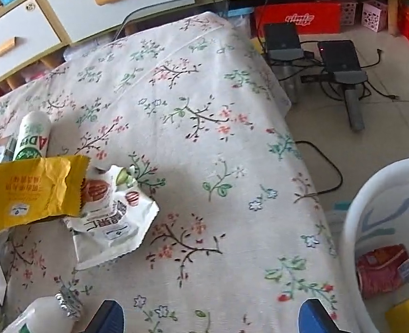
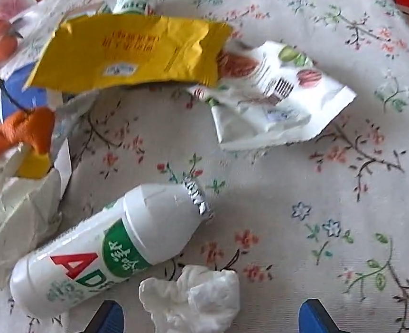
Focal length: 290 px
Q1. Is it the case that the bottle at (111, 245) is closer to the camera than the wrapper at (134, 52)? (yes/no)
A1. yes

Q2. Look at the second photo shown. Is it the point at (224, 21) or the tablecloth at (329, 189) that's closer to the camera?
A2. The tablecloth at (329, 189).

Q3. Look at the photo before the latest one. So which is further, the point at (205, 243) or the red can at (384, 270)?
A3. It's the red can at (384, 270).

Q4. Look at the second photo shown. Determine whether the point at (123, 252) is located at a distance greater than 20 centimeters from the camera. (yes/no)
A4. no

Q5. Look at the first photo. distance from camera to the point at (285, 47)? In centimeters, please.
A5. The point at (285, 47) sits about 65.3 centimeters away.

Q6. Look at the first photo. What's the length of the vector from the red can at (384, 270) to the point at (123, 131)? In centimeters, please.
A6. I'd say 35.1 centimeters.

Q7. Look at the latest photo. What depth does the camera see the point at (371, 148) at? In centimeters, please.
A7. Approximately 14.7 centimeters.

